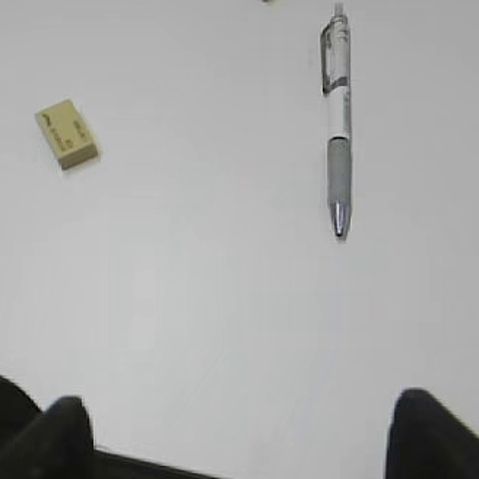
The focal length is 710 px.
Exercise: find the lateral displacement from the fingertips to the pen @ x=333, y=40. Roughly 2.2 inches to the right for the pen @ x=333, y=40.
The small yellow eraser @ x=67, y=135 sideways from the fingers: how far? It's 3.4 inches to the left.
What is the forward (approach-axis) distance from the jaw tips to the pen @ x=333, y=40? Estimated 12.7 inches.
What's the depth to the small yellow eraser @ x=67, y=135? About 14.8 inches.
